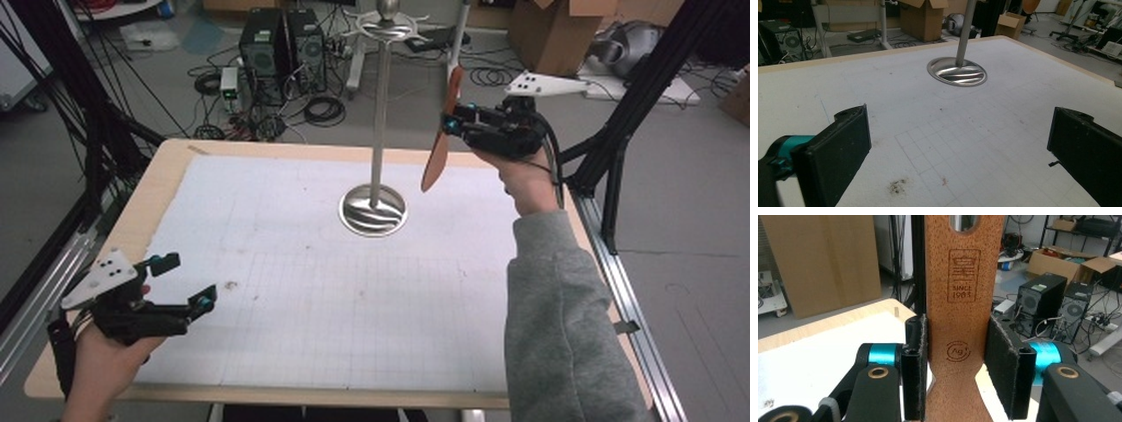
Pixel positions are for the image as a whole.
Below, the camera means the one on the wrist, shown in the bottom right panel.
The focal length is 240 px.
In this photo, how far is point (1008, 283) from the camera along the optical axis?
257.3 centimetres

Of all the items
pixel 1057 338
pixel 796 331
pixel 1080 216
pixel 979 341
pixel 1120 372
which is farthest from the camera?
pixel 1080 216

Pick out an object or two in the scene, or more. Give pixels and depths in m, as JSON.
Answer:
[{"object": "spatula", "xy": [958, 304], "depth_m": 0.091}]

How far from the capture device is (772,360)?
520 millimetres

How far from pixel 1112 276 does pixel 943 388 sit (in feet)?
9.21

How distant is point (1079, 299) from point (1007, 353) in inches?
64.55

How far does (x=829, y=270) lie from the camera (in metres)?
1.84

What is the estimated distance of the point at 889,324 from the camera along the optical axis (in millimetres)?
656

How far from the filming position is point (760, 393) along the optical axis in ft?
1.44

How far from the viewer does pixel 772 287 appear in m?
1.99

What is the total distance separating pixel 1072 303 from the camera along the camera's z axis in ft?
4.95

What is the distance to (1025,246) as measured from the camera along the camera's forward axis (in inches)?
123.49

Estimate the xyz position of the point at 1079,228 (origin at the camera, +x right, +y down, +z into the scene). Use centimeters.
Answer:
(145.2, -93.0, 252.5)

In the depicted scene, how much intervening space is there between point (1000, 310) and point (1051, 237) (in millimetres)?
1787

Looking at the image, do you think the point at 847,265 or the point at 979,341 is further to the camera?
the point at 847,265

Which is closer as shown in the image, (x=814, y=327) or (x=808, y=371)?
(x=808, y=371)

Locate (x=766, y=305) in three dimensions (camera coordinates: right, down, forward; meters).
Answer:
(-1.409, -0.106, 1.874)

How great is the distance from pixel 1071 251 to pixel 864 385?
9.550 feet
